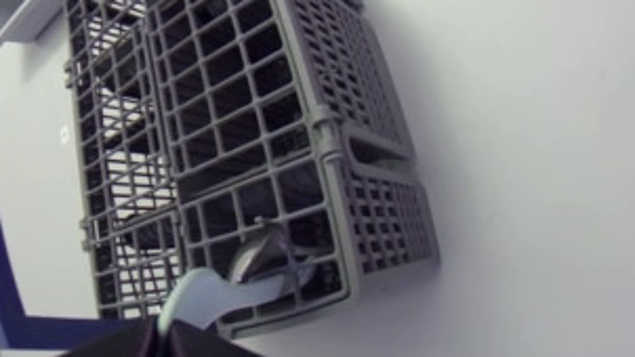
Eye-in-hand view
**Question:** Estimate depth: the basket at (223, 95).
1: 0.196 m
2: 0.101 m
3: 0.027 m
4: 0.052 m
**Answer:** 1

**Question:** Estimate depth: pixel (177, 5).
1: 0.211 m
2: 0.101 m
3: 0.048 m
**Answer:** 1

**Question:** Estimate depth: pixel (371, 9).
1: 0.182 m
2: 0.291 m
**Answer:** 2

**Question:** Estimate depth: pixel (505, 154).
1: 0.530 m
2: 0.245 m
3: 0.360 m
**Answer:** 2

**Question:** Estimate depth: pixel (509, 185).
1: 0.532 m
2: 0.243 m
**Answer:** 2

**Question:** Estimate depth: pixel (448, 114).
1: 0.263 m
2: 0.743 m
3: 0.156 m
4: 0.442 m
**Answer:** 1

